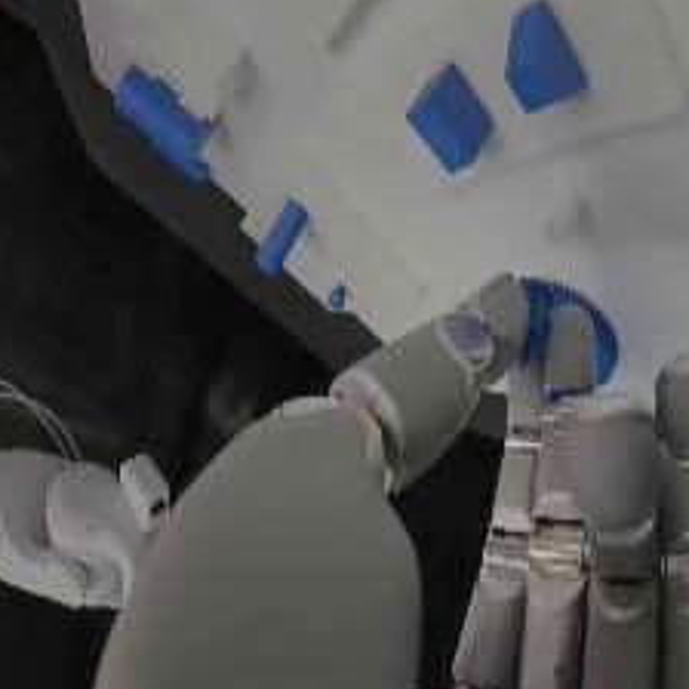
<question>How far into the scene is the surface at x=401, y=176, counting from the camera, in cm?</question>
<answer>18.3</answer>
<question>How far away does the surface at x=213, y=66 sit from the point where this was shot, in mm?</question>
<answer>178</answer>
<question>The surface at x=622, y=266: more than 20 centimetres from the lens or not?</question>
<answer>No</answer>
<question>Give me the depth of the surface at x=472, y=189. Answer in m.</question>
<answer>0.162</answer>
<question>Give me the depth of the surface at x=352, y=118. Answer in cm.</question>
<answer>17.3</answer>
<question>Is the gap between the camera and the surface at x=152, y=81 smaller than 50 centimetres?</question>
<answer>Yes</answer>
